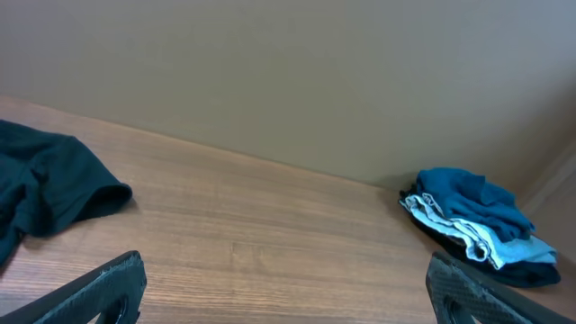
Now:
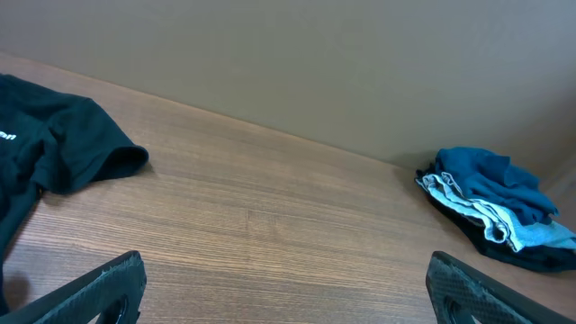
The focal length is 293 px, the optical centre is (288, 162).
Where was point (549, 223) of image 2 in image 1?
[528, 238]
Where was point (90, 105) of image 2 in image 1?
[73, 144]
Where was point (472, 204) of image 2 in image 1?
[452, 224]
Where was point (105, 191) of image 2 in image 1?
[88, 231]
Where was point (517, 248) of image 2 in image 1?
[499, 266]
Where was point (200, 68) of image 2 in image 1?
[184, 102]
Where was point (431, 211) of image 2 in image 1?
[415, 232]
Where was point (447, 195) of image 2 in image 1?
[429, 216]
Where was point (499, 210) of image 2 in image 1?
[479, 228]
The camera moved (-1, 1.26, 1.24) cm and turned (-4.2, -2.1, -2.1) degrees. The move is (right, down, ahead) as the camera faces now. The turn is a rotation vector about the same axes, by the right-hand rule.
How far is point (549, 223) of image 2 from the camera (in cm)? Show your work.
Match in image 1: (528, 238)
Lens distortion: small
Corrected for the turn = (528, 238) rotated by (4.2, 2.1, 2.1) degrees = (539, 226)
Disparity in x = 539 - 549 = -10 px
Pixels from centre = 539 - 288 = 251 px
Depth = (focal length · move right - pixels from centre · move ahead) / disparity = (293 · (-1) - 251 · 1.24) / (-10) = (-293 - 311.24) / (-10) = -604.24 / (-10) = 60.4 cm
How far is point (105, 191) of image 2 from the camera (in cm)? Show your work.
Match in image 1: (88, 231)
Lens distortion: small
Corrected for the turn = (88, 231) rotated by (4.2, 2.1, 2.1) degrees = (104, 200)
Disparity in y = 200 - 191 = 9 px, too small to triangulate
Depth ≈ 32.3 cm
